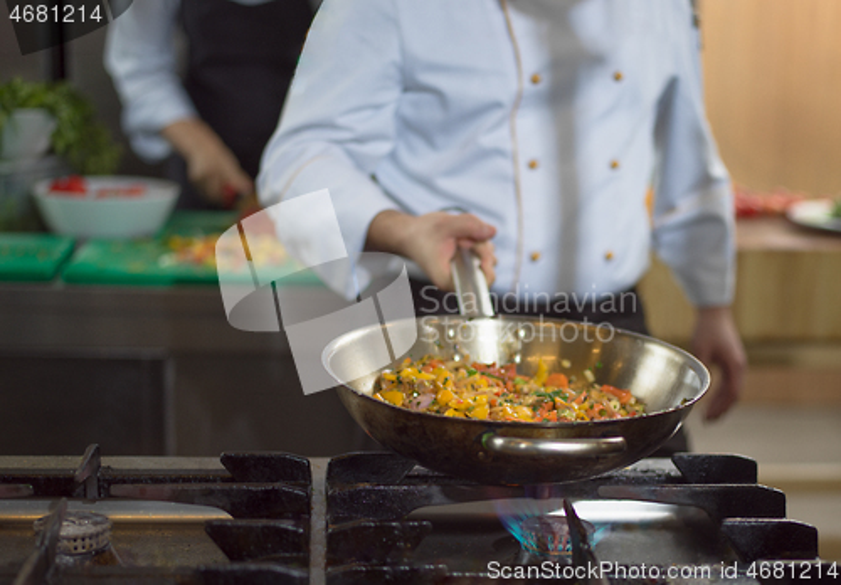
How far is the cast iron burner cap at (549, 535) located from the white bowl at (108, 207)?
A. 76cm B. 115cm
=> B
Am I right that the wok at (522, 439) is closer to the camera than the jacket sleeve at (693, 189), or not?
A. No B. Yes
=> B
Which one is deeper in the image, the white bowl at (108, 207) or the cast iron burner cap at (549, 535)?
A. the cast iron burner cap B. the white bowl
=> B
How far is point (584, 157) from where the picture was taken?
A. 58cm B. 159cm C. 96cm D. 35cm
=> B
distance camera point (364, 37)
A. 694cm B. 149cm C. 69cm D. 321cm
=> B
